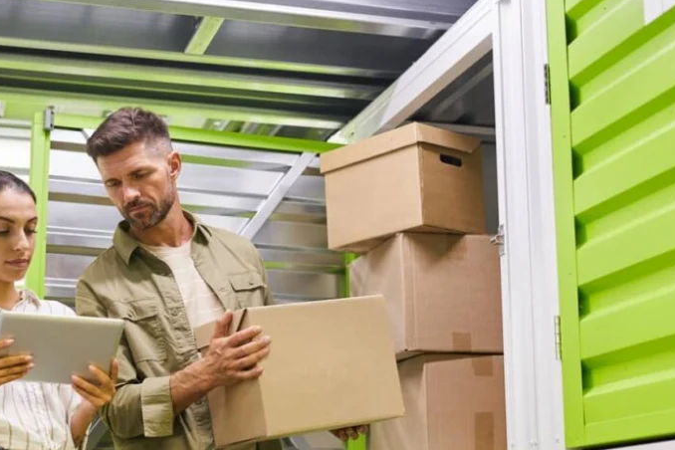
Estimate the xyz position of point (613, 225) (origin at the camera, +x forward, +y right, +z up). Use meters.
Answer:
(2.49, 0.61, 0.00)

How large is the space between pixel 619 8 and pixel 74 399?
1588 millimetres

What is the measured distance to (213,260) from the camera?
10.4 ft

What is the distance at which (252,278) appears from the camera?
319 centimetres

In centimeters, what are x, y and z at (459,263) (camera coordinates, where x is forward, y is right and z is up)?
(355, 39, -12)

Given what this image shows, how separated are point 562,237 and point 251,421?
0.89m

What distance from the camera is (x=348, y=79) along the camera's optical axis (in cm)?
416

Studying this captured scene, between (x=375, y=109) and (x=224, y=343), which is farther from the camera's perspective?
(x=375, y=109)

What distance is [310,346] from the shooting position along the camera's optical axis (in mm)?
2830

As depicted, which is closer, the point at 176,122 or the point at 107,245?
the point at 107,245

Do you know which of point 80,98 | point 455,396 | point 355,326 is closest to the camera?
point 355,326

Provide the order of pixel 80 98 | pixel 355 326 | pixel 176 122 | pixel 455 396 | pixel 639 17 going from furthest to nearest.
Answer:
pixel 176 122, pixel 80 98, pixel 455 396, pixel 355 326, pixel 639 17

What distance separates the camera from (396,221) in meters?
3.48

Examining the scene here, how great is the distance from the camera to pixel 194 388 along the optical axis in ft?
9.14

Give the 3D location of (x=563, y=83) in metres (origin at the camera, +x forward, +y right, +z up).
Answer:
(2.70, 0.54, 0.34)

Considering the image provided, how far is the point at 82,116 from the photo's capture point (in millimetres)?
3799

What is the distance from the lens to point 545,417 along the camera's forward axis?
2697 mm

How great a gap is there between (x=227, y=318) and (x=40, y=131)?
1.34m

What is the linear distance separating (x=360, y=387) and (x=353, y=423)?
0.31 ft

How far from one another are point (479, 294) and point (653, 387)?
1285mm

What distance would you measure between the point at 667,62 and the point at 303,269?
204 cm

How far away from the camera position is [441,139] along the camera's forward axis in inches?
137

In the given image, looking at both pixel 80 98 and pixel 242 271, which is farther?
pixel 80 98
